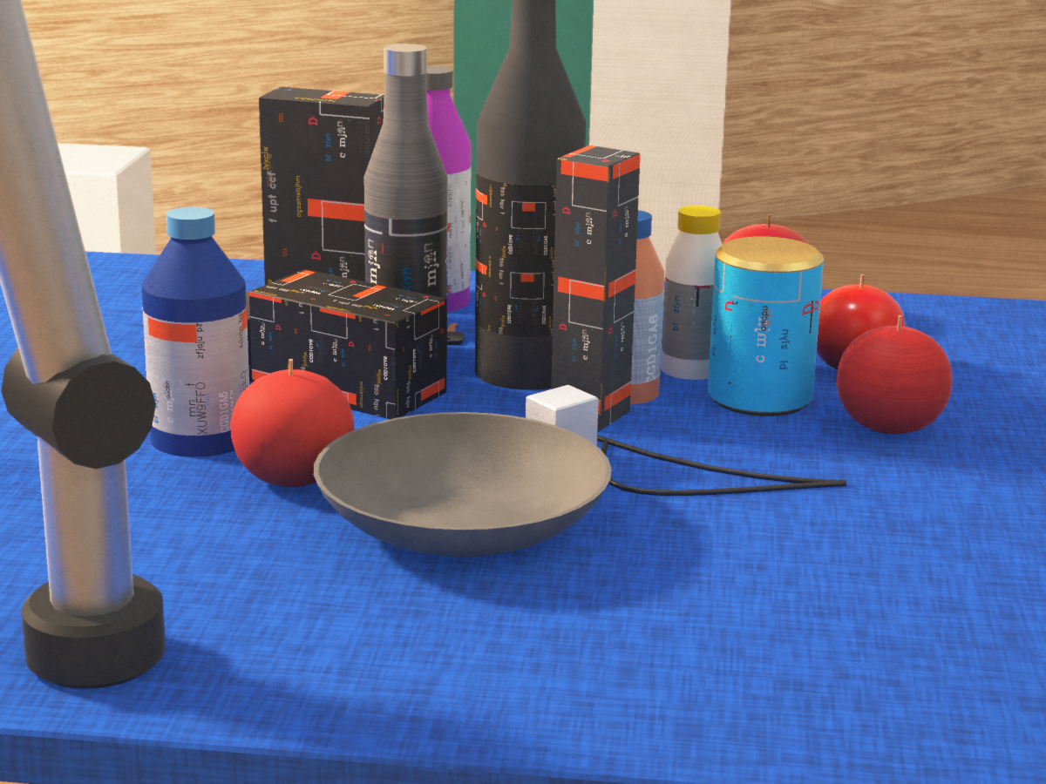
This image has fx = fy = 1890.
Measured point to point, the can at (764, 325) and the bowl at (462, 482) are 0.25 metres apart.
The camera sees the bowl at (462, 482) at a depth of 1.18 metres.
The distance from the camera to the can at (764, 325) is 1.28 metres.
For the bottle at (406, 185) versus the spot at pixel (76, 491), closer to the camera is the spot at pixel (76, 491).
